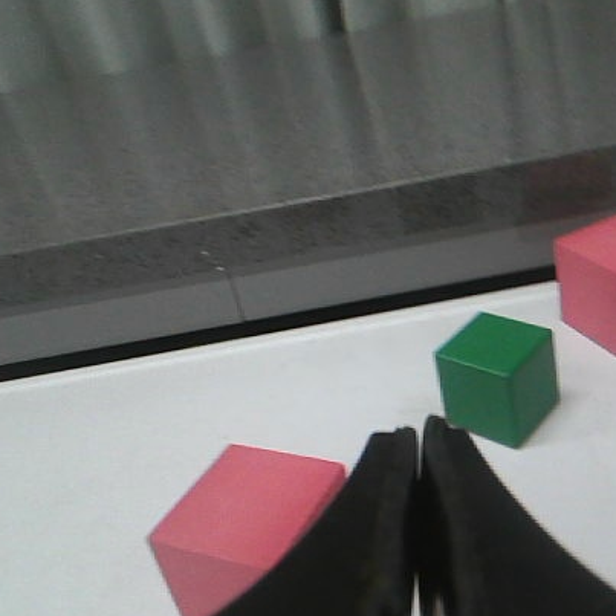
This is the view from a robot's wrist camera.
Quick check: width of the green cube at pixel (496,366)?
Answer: 2.9 inches
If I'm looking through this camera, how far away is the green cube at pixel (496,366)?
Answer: 15.2 inches
